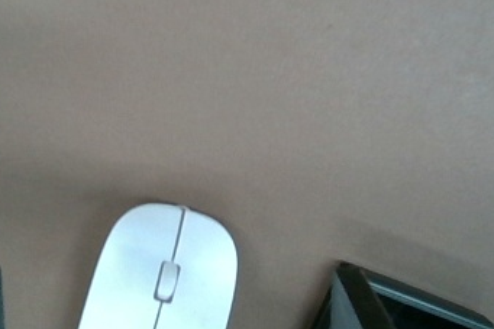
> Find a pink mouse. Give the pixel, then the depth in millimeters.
The camera can't see the pink mouse from here.
> Locate the small white oval mouse and estimate the distance from the camera (millimeters).
(151,316), 213 mm
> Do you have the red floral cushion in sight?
No
